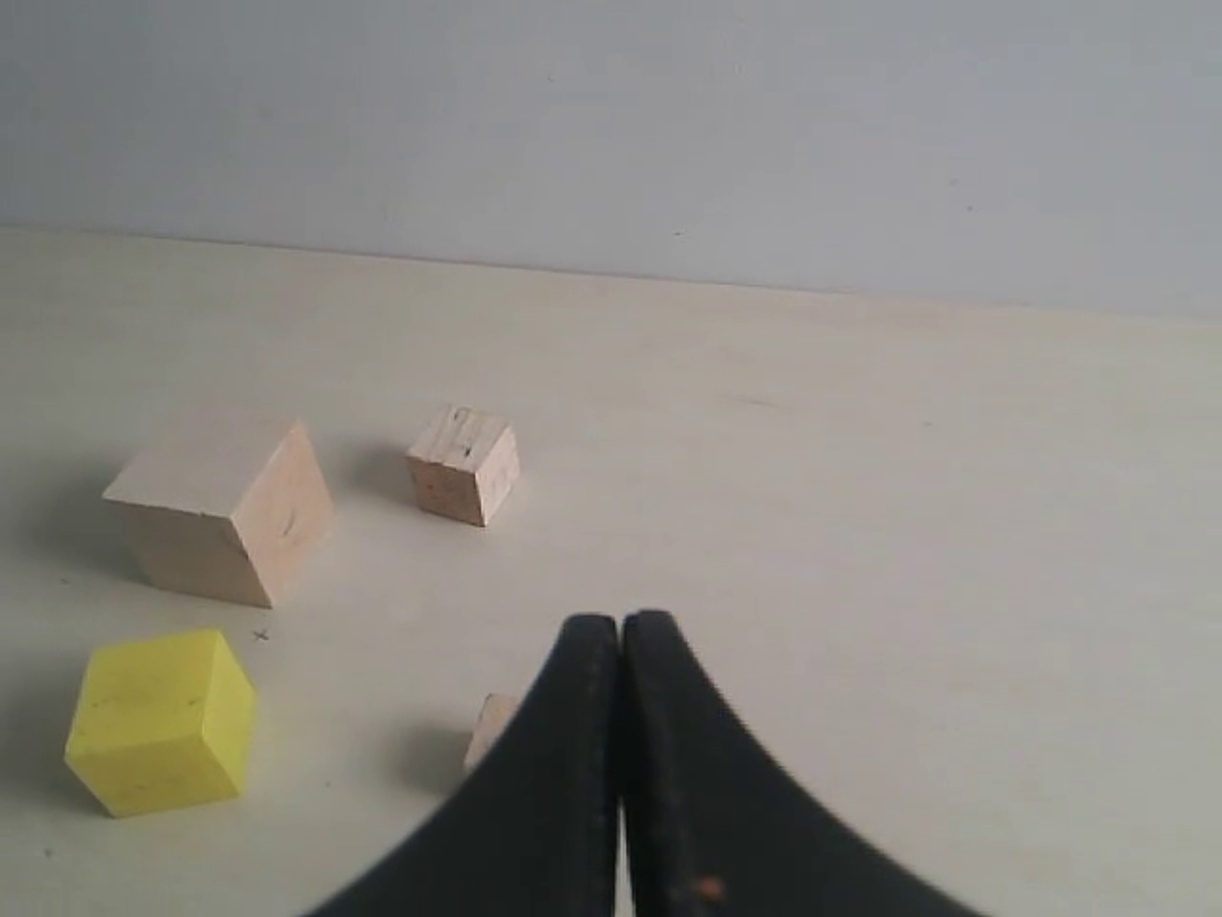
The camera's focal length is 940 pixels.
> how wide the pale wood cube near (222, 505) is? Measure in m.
approximately 0.121 m
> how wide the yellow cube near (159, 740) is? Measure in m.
approximately 0.084 m
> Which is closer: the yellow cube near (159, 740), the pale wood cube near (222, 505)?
the yellow cube
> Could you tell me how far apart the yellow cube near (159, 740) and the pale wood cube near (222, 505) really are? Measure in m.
approximately 0.124 m
